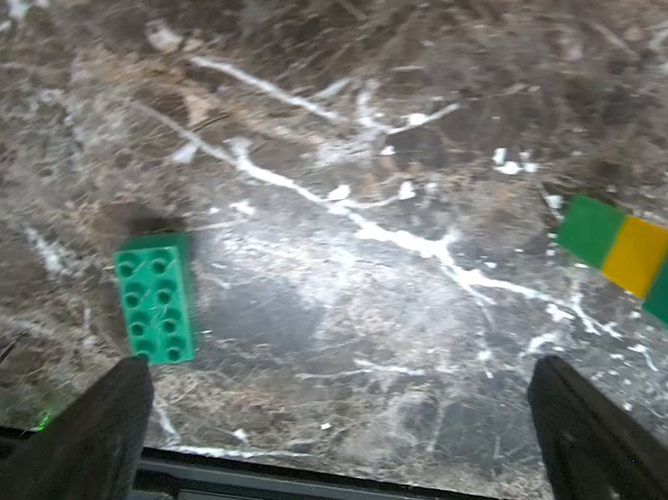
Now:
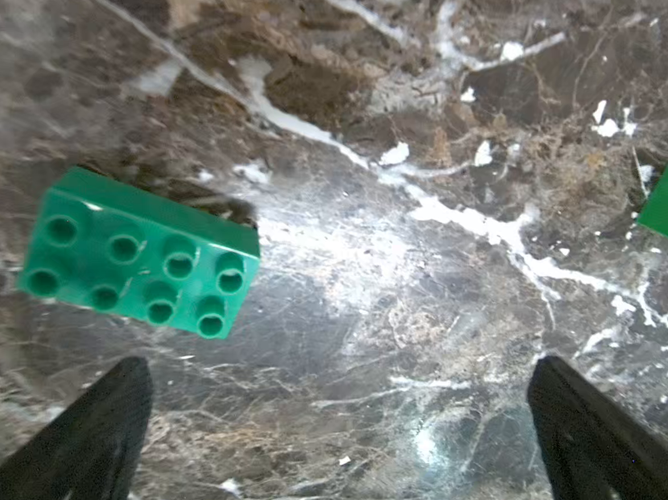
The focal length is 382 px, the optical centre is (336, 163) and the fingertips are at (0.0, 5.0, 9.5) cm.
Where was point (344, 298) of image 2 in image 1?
[312, 295]
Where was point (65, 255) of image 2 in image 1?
[127, 283]
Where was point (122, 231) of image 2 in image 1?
[158, 257]
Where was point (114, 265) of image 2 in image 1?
[154, 277]
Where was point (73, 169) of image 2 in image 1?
[138, 208]
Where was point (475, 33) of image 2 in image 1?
[387, 109]
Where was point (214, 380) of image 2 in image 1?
[225, 350]
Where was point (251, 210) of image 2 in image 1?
[243, 232]
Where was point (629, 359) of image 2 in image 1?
[577, 364]
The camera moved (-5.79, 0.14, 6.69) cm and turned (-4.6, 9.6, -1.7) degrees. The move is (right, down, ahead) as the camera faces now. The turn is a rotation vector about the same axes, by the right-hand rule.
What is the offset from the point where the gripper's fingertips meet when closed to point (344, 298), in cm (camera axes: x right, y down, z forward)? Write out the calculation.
Match in image 1: (312, 295)
Lens distortion: small
With the camera's turn undone = (312, 295) rotated by (4.6, -9.6, 1.7) degrees = (244, 263)
Disparity in x = 244 − 344 = -100 px
Pixels from centre = 244 − 336 = -92 px
Depth = (focal length × move right − pixels from centre × move ahead) / disparity = (382 × (-5.79) − (-92) × 6.69) / (-100) = (-2211.78 − (-615.48)) / (-100) = -1596.3 / (-100) = 16.0 cm
Right of the camera ≈ 0.3 cm
Down from the camera ≈ 5.3 cm
Offset = (right, down, depth) − fingertips = (0.3, 5.3, 16.0) − (0.0, 5.0, 9.5) = (0.3, 0.3, 6.5) cm
Between the fingers? no
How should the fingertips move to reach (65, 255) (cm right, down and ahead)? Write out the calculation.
Match in image 1: (127, 283)
Lens distortion: small, but non-square pixels can throw off triangulation
Depth by eye ≈ 10.8 cm
Right of the camera ≈ -7.7 cm
Down from the camera ≈ 2.4 cm
Offset = (right, down, depth) − fingertips = (-7.7, 2.4, 10.8) − (0.0, 5.0, 9.5) = (-7.7, -2.6, 1.3) cm
Between the fingers? no
